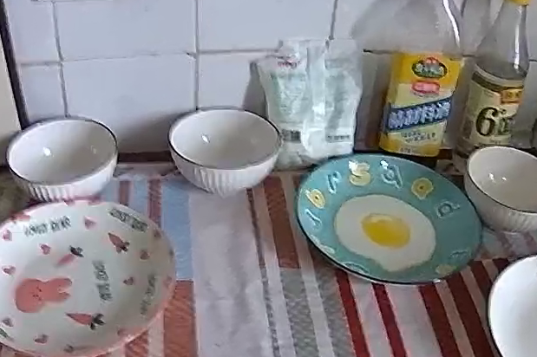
Which object, the round teal plate at (x=383, y=217) or the smaller bowl at (x=225, y=150), has the smaller real-world dimensions? -> the smaller bowl
Is the smaller bowl at (x=225, y=150) found to the left or right of the shallow white ceramic bowl at (x=514, y=189) in this wrist-cam image? -> left
Would a person carrying the shallow white ceramic bowl at (x=514, y=189) over to the round teal plate at (x=383, y=217) have to move it toward the right or the left side of the photo? -> left
On screen, must the smaller bowl at (x=225, y=150) move down or up to reach the round teal plate at (x=383, y=217)? -> down
